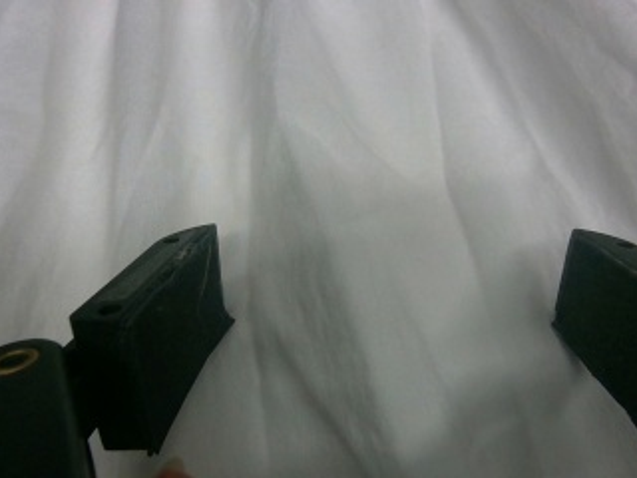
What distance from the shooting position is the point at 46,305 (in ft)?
0.39

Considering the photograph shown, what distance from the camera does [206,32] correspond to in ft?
0.51

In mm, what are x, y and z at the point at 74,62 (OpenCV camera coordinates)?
(-86, -62, 158)

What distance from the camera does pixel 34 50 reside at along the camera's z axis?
0.529ft

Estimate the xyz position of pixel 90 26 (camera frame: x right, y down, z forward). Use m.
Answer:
(-0.084, -0.078, 0.165)

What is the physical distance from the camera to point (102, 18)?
16.5 centimetres

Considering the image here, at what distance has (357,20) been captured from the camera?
15.4 cm

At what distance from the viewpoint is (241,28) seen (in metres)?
0.15

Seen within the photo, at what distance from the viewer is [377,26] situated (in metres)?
0.15

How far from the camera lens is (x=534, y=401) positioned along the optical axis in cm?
10.0

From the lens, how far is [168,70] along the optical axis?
15.0cm
